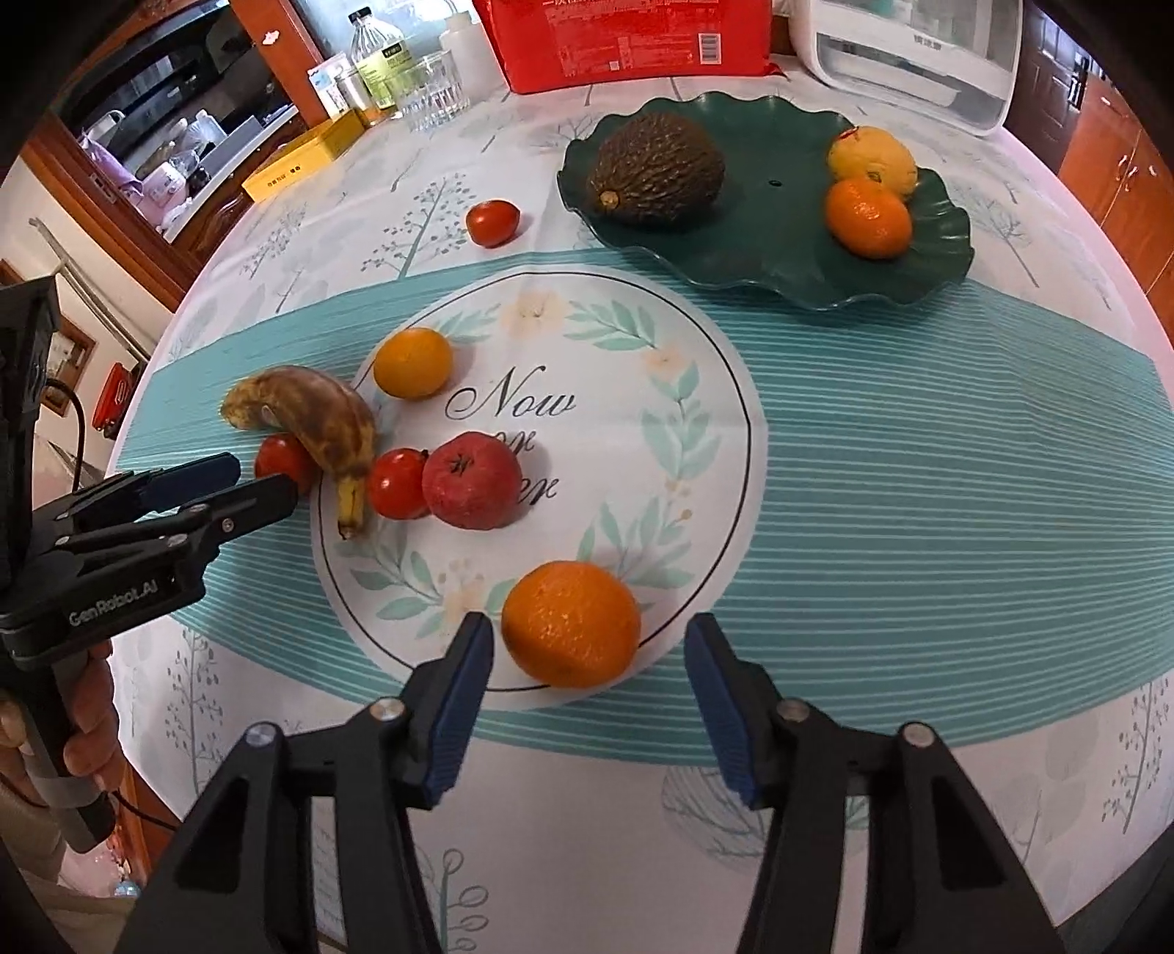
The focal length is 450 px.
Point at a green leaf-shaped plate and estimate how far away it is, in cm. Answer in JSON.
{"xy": [778, 243], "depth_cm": 17.9}
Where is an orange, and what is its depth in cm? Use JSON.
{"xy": [571, 624], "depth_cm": 11.6}
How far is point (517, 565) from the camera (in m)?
0.157
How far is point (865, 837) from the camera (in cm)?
10.0
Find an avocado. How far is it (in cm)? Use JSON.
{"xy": [657, 173], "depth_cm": 15.5}
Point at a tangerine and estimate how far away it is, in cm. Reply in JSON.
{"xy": [868, 217], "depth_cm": 14.6}
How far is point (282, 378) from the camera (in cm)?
17.6
